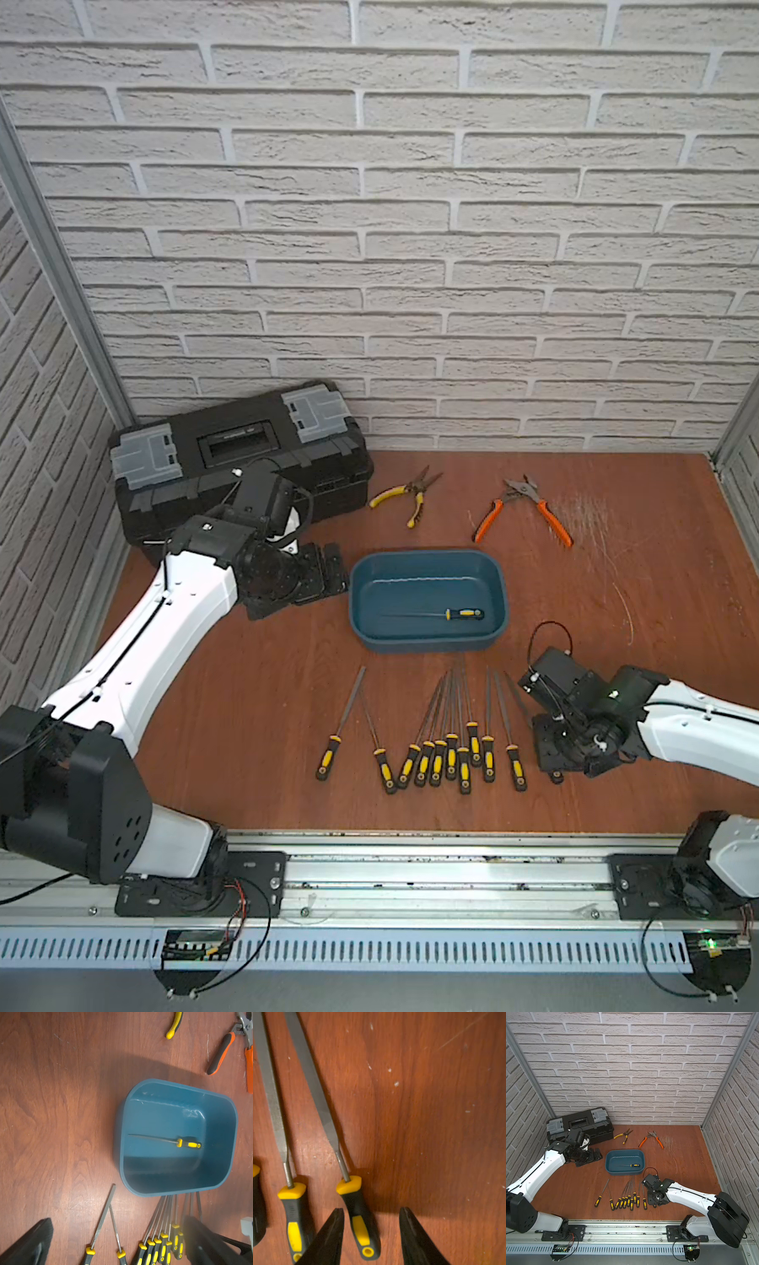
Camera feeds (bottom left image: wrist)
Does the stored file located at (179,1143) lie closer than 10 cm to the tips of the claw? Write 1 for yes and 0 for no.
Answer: 0
